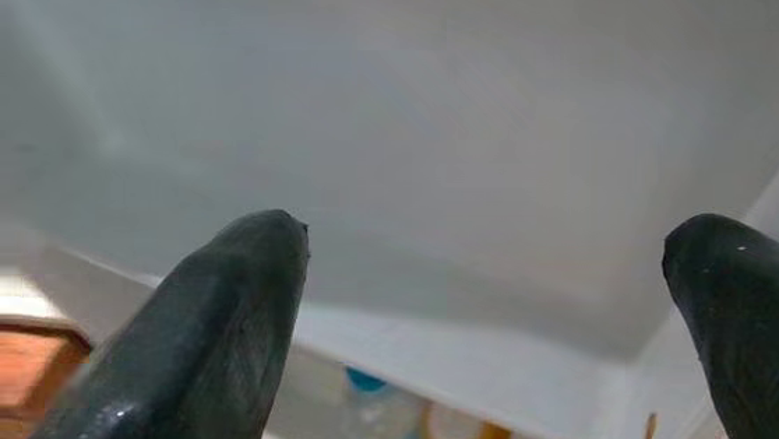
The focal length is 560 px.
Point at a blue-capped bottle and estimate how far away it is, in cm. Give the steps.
Position in the image: (383, 415)
Edges: (343, 416), (421, 421)
Size in pixels = sqrt((421 - 343)^2 + (421 - 416)^2) = 78 px
Actual size ≈ 5.7 cm
Distance from the camera = focal length * actual size / size in pixels = 560 * 5.7 / 78 = 40.9 cm
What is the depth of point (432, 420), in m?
0.401
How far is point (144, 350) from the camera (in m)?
0.060
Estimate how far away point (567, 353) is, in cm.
24.6
